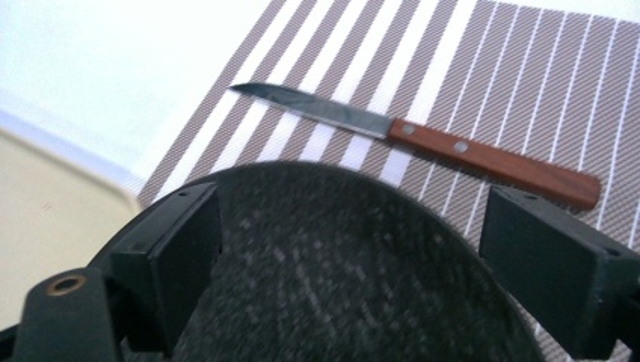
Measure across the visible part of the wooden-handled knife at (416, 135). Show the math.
Real span ≈ 18.8 cm
Edges: (258, 83), (599, 196)
Apparent span = √((599 − 258)² + (196 − 83)²) = 359 px
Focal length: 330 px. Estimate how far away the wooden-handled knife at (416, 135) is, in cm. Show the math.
Distance = focal length × real span / apparent span = 330 × 18.8 / 359 = 17.3 cm
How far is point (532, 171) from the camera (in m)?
0.15
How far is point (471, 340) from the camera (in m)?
0.12
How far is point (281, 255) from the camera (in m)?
0.15
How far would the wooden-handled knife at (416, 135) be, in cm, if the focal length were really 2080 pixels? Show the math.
Distance = focal length × real span / apparent span = 2080 × 18.8 / 359 = 108.9 cm
